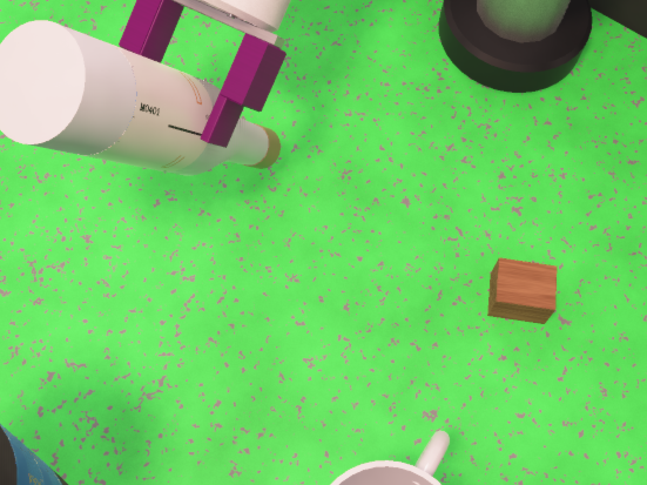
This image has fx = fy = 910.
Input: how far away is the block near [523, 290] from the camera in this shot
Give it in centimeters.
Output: about 60.7 cm
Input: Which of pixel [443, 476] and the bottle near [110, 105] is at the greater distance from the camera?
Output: pixel [443, 476]
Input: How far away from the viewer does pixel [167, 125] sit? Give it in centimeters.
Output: about 49.3 cm
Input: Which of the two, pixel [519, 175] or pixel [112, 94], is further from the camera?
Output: pixel [519, 175]
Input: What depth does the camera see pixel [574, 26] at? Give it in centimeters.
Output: about 69.6 cm
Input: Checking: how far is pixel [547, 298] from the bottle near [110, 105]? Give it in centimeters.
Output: about 31.6 cm
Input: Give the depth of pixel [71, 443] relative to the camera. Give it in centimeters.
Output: about 58.1 cm
